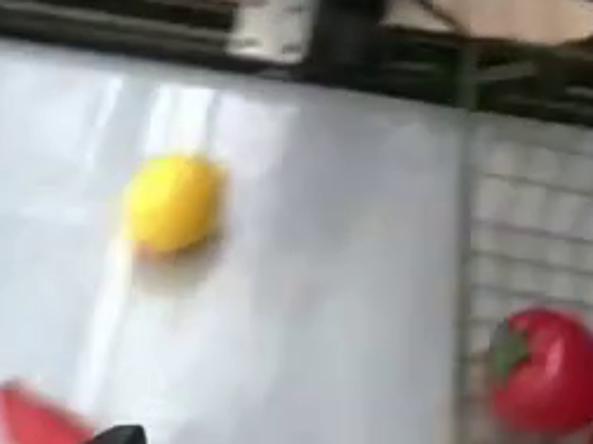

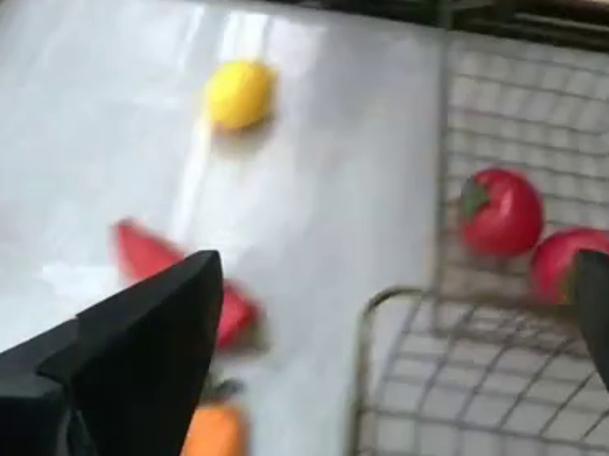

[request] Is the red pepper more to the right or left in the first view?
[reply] left
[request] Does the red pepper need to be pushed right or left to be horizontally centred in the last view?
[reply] right
